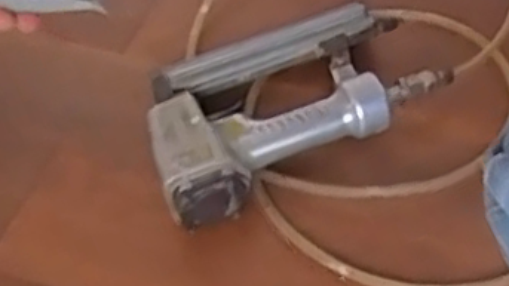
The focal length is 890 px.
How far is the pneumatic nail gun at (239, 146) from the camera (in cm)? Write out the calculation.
Edges: (181, 225), (451, 71)
Real size ≈ 26.3 cm
Apparent size = √((451 - 181)² + (225 - 71)²) = 311 px
Depth = focal length · real size / apparent size = 890 · 26.3 / 311 = 75.3 cm
